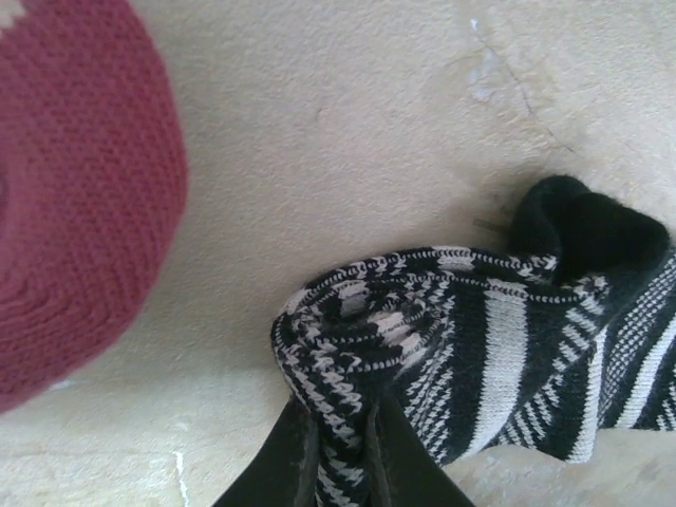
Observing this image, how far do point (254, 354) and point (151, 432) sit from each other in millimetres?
31

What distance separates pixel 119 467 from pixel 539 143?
0.135 m

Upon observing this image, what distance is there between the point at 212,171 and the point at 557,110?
90 millimetres

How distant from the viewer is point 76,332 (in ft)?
0.193

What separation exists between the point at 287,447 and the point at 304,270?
4.3cm

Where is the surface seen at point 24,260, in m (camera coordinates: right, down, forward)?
(-0.042, 0.001, 0.055)

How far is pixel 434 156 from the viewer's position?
0.325 ft

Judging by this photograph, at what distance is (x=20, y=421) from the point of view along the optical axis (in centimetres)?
8.6

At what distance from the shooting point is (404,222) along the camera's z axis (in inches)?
4.05

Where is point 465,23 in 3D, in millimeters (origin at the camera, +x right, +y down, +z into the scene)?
(29, -50, 89)

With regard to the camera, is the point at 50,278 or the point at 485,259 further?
the point at 485,259

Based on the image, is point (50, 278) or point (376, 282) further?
point (376, 282)

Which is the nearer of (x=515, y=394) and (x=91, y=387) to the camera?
(x=91, y=387)

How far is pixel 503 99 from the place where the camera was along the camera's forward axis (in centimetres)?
10.0

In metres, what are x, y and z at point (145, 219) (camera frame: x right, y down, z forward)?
(-0.028, -0.005, 0.061)

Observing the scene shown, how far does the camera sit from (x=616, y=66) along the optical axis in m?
0.110

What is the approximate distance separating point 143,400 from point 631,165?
153 mm

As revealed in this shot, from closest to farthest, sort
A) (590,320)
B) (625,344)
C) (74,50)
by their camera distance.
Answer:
(74,50)
(590,320)
(625,344)

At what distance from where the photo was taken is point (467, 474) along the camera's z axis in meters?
0.158

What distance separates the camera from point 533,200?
109 millimetres

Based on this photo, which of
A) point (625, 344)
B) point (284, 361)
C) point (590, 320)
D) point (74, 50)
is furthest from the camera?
point (625, 344)

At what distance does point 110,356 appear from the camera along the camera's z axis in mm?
88
